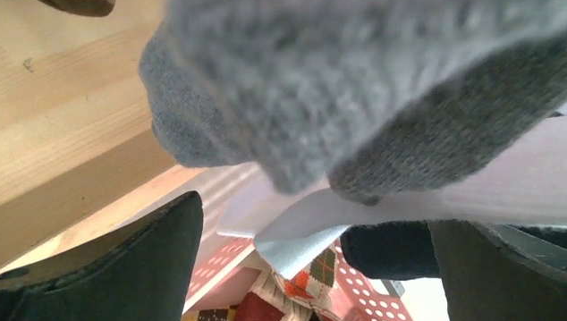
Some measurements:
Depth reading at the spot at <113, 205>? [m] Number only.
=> 0.287
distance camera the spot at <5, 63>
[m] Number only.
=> 0.307
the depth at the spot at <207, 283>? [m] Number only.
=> 0.281
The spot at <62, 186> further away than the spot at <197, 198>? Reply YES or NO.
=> YES.
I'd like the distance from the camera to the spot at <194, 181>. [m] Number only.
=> 0.372
